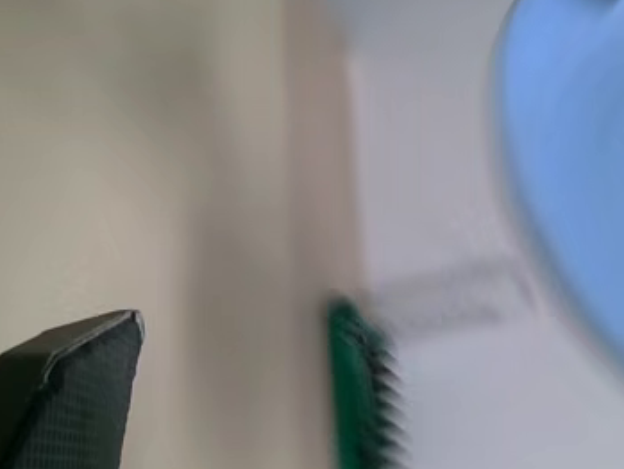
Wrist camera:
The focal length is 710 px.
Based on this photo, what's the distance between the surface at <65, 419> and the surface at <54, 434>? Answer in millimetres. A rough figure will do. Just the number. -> 3
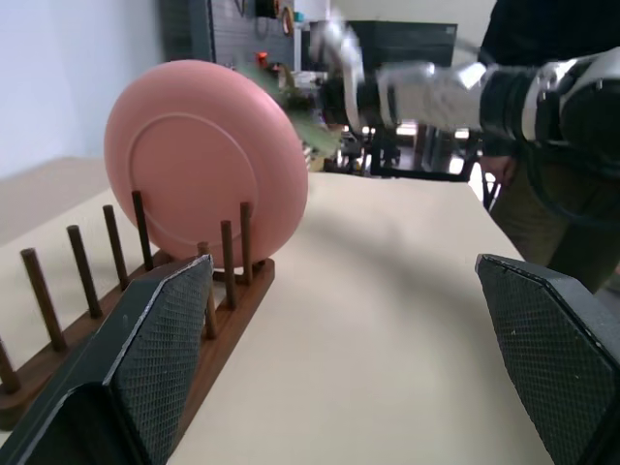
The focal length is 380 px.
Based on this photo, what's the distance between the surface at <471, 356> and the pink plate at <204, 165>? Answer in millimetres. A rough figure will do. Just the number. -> 263
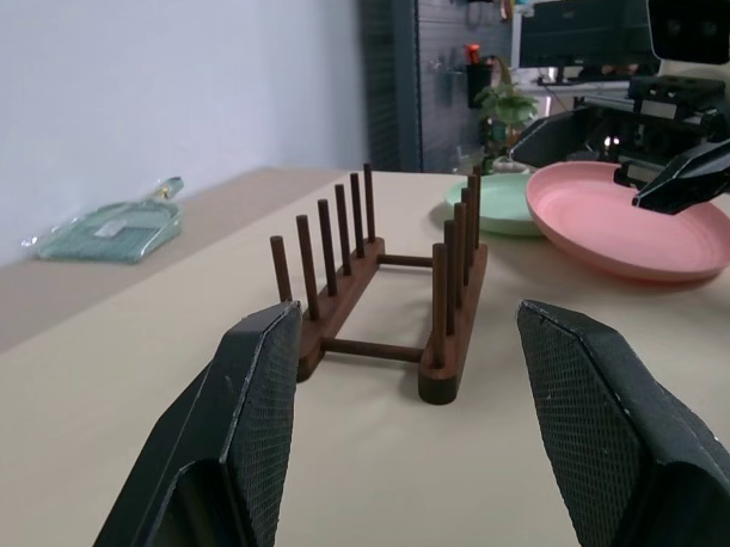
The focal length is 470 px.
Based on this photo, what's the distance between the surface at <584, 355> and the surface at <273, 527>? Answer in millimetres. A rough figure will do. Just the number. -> 57
